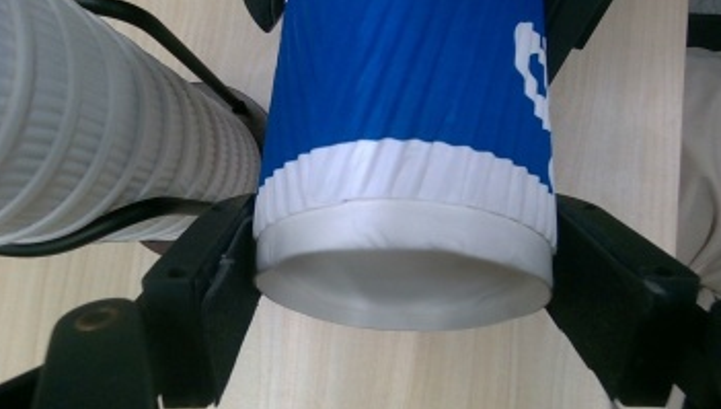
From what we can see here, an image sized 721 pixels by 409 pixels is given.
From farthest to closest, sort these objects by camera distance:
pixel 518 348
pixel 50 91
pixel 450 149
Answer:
pixel 518 348 → pixel 50 91 → pixel 450 149

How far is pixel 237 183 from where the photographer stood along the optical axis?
8.68 inches

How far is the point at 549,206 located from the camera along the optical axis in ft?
0.241

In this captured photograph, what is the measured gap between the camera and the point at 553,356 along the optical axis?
253 millimetres

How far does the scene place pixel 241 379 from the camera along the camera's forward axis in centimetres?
26.2

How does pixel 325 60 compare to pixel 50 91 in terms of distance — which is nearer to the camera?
pixel 325 60

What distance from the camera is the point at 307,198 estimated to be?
0.069 meters

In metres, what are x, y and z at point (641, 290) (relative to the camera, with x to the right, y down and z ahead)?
(0.040, 0.012, 0.063)

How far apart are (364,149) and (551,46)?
0.079m

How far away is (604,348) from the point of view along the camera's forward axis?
2.87 inches

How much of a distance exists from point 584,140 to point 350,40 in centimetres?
23.4

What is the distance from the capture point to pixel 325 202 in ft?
0.218

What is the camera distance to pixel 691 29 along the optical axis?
40.9 centimetres

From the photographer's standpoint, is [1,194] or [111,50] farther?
[111,50]

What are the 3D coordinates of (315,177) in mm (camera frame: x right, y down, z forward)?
(-7, -4, 68)

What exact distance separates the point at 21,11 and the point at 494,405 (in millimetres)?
268

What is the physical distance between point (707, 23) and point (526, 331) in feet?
1.191

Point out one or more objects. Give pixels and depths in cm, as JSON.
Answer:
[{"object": "held cup", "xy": [54, 142], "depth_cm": 10.7}]
